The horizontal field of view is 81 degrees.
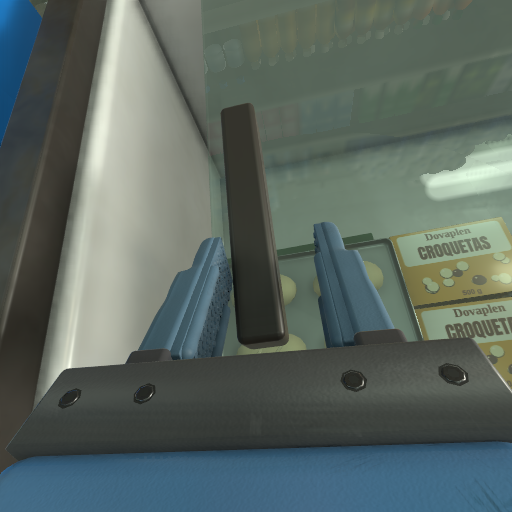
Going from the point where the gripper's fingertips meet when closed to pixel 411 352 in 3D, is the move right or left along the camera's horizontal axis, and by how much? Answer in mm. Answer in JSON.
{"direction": "right", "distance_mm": 24}

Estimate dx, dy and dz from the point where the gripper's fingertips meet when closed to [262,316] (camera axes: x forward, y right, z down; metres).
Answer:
(-0.010, -0.004, 0.030)

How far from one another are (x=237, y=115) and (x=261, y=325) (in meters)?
0.14

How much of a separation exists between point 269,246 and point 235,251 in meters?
0.02

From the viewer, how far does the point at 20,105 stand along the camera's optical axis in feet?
0.83

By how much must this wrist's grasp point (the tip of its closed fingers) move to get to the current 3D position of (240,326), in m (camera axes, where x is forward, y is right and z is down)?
(-0.009, -0.015, 0.035)

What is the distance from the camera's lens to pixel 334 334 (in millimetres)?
82

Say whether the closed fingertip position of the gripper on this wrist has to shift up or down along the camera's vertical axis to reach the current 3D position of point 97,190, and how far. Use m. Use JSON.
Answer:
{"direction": "up", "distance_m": 0.056}

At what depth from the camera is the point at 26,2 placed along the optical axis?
1.231ft

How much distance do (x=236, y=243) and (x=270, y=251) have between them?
0.063 ft

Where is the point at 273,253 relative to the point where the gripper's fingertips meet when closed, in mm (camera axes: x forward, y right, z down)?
(4, 2, 0)

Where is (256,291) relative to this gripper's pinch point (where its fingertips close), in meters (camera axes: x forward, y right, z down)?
(-0.004, -0.007, 0.019)

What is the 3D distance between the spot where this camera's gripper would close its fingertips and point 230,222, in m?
0.03

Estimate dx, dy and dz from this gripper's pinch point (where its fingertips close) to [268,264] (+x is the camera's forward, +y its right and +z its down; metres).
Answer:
(0.000, -0.001, 0.005)

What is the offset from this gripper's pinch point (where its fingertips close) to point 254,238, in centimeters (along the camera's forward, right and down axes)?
(0.7, -0.8, -0.8)

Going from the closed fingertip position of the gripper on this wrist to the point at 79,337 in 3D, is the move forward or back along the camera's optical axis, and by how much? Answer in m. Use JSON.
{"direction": "forward", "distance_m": 0.056}

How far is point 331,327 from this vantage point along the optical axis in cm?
8.5

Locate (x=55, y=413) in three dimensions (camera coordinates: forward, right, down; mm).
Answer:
(63, -42, 33)

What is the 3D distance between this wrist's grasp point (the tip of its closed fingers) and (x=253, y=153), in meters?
0.07

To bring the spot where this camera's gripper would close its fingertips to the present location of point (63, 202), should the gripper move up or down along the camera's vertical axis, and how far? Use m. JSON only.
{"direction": "up", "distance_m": 0.041}
